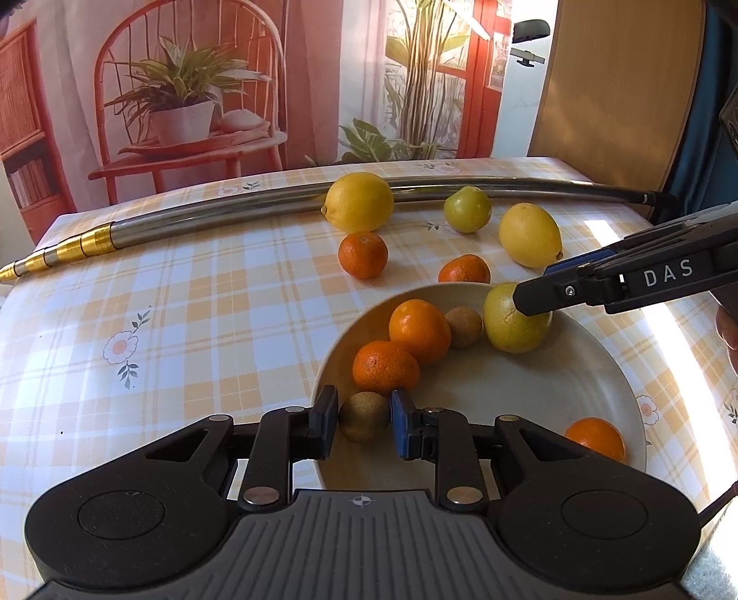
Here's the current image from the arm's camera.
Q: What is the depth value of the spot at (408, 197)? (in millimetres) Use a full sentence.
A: The z-distance from the camera to the spot at (408, 197) is 347 millimetres.
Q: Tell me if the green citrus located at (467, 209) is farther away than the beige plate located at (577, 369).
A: Yes
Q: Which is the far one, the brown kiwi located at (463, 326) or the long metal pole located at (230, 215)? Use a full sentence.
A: Of the brown kiwi located at (463, 326) and the long metal pole located at (230, 215), the camera is farther from the long metal pole.
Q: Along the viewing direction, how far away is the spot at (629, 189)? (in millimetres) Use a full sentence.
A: The spot at (629, 189) appears at a camera distance of 444 millimetres.
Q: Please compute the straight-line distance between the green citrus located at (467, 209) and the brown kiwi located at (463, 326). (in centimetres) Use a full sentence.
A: The distance from the green citrus located at (467, 209) to the brown kiwi located at (463, 326) is 14.6 centimetres.
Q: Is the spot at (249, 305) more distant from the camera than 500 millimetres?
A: No
